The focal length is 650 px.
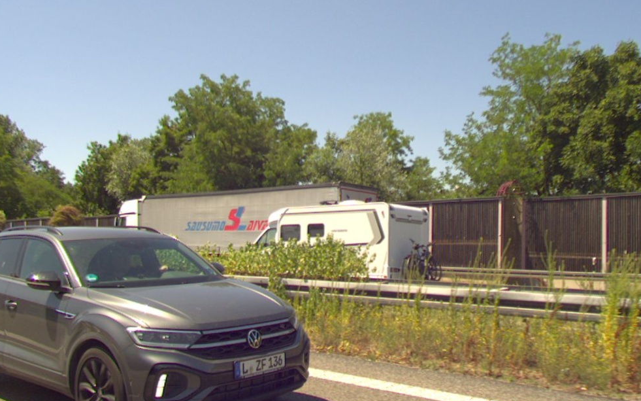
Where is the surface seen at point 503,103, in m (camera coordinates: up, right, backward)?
(4.58, 8.88, -31.86)

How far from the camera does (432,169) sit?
45.6 meters

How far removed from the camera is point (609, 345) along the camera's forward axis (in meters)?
6.75

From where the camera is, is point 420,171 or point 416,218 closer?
point 416,218

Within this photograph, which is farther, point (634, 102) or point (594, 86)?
point (594, 86)

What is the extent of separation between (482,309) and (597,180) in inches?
916

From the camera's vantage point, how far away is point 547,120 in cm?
2942

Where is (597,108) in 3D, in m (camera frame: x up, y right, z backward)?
(3.85, 11.96, -28.39)

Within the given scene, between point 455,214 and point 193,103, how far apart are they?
29693 mm

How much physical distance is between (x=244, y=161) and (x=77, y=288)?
37.4 metres

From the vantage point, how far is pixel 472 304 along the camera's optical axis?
7656 mm

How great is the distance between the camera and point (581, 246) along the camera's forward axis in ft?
90.7

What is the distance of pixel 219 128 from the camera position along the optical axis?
42.6 meters

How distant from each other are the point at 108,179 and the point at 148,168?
13.5 ft

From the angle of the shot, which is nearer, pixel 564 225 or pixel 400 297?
pixel 400 297

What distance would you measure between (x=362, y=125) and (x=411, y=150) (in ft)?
16.6

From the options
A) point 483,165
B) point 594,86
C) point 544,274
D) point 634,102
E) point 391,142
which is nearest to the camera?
point 544,274

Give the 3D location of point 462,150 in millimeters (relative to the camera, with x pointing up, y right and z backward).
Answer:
(2559, 7435, -34322)

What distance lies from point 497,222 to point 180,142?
120 ft

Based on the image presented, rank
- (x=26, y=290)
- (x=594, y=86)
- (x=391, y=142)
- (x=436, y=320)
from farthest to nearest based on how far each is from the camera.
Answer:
(x=391, y=142), (x=594, y=86), (x=436, y=320), (x=26, y=290)

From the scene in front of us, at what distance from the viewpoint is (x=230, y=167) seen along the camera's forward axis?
45.5 m

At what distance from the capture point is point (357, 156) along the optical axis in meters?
42.1

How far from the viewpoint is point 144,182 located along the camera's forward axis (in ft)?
165
